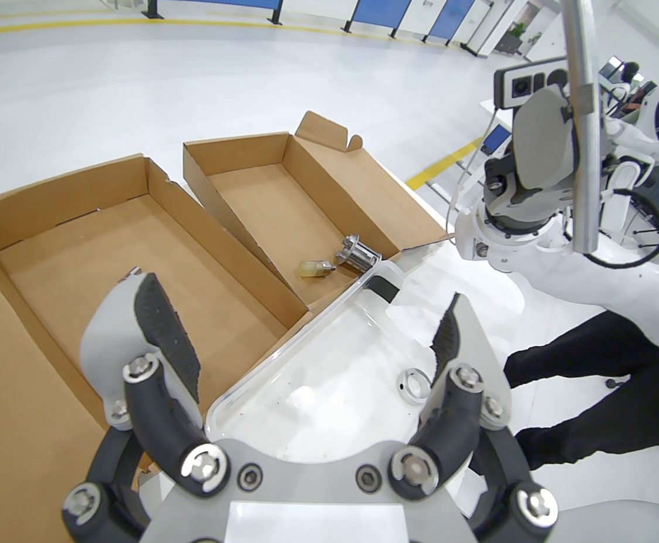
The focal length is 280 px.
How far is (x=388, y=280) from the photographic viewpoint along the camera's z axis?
0.393 metres

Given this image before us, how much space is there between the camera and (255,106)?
6.335ft

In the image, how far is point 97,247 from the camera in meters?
0.323

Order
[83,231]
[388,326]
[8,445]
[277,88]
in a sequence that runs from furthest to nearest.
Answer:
[277,88] > [388,326] > [83,231] > [8,445]

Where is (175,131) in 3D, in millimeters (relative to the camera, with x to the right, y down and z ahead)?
(-839, -769, 1479)

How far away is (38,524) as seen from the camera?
15.0cm

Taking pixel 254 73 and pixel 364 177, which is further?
pixel 254 73

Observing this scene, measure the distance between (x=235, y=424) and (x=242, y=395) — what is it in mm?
29

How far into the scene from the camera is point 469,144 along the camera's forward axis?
10.343ft

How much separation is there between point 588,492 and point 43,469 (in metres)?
2.170

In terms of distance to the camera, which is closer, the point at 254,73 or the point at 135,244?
the point at 135,244

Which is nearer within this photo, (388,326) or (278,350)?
(278,350)

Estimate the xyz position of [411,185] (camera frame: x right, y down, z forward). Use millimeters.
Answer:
(608, -637, 2149)

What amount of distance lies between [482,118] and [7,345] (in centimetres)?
482.8

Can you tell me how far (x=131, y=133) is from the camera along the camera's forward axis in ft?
4.419

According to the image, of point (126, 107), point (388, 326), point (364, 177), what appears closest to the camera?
point (388, 326)

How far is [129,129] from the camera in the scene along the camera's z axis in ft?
4.431

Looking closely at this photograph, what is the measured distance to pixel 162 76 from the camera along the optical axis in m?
1.715

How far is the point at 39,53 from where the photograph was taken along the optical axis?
1.397 meters

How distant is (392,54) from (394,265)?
15.728ft

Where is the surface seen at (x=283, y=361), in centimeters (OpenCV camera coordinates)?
(-5.7, 11.1, 33.8)

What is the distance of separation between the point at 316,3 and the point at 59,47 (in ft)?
9.404

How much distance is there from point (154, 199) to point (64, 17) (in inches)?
102.96
